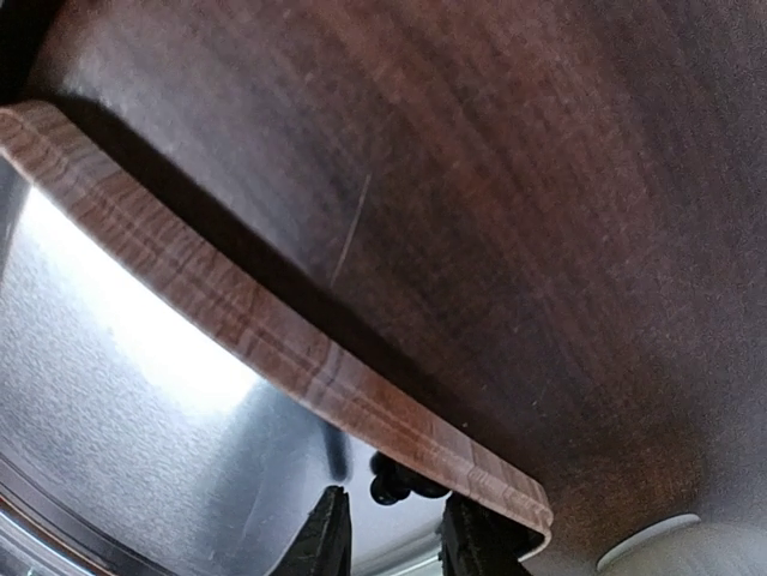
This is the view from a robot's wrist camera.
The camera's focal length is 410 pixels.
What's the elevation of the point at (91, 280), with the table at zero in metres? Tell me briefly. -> Its height is 0.000 m.
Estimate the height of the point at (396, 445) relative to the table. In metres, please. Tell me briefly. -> Its height is 0.016 m.
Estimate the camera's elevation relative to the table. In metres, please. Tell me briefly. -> It's 0.062 m up.
